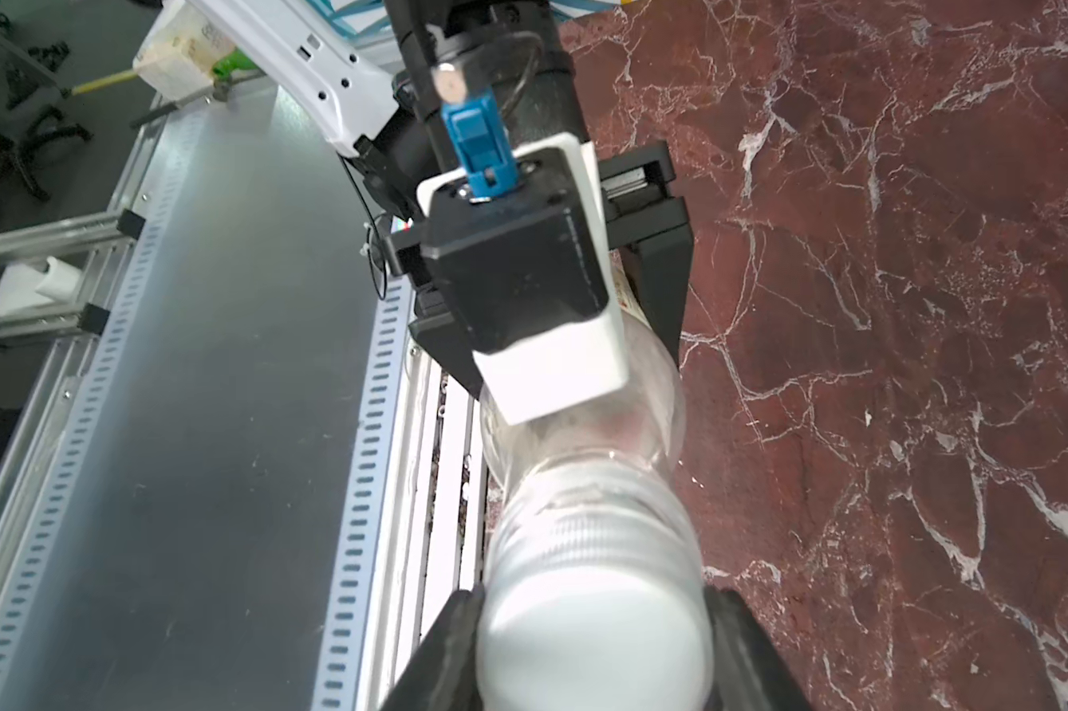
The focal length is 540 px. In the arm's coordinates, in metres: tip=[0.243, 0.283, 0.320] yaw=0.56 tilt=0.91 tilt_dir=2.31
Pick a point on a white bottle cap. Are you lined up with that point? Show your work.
White bottle cap: at (592, 674)
Going straight down, the gripper lands at: (601, 616)
Offset right in the picture ≈ 0.002 m
Offset up in the picture ≈ -0.006 m
Picture right, in the arm's axes = (cos(yaw), sin(yaw)) = (cos(0.56), sin(0.56)) = (0.847, 0.531)
Picture up, in the arm's axes = (-sin(yaw), cos(yaw)) = (-0.531, 0.847)
Move = offset right × picture right + offset up × picture up = 0.002 × (0.847, 0.531) + (-0.006) × (-0.531, 0.847) = (0.005, -0.004) m
Target = tip + move = (0.243, 0.283) + (0.005, -0.004) = (0.248, 0.279) m
Distance to move = √(0.005² + (-0.004)²) = 0.006 m
Lined up (within 0.02 m)? 0.006 < 0.02, so yes
